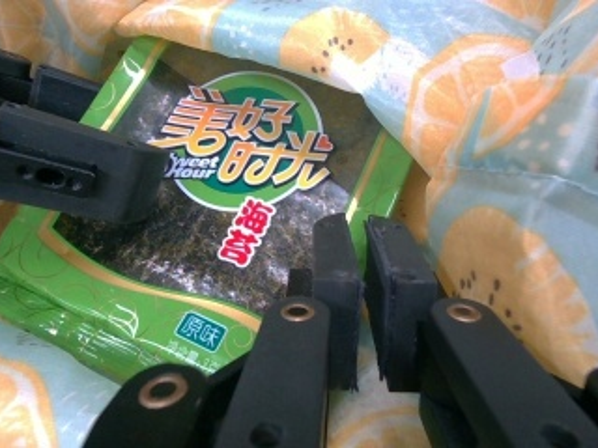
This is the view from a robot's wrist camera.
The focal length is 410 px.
In three-dimensional space, how far apart are the spot at pixel (301, 140) and the spot at pixel (335, 165) in cm?
1.5
How much more remote from the camera is the spot at pixel (64, 202) than the spot at pixel (440, 331) in cm?
4.1
How far into the scene is the spot at pixel (316, 146), counting from the camera in cm?
13.0
depth of the spot at pixel (68, 112)
(in cm)
13.9
What distance is the spot at pixel (301, 140) from the camera at in cm?
13.2
For this image, determine the depth of the spot at pixel (335, 165). (in cm)
12.6
depth of the spot at pixel (111, 154)
(in cm)
10.4
